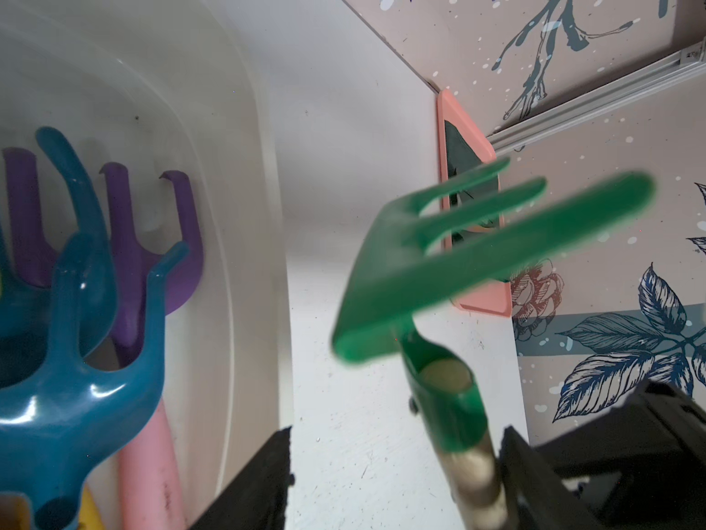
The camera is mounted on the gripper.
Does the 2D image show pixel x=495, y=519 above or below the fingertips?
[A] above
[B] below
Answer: B
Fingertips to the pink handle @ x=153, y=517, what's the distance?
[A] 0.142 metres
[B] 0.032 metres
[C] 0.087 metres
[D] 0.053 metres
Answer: A
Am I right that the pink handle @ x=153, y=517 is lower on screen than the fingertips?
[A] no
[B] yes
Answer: B
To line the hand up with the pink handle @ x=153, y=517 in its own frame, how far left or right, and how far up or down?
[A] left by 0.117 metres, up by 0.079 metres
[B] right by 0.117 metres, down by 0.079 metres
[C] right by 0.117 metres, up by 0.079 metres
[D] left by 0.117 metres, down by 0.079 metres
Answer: D
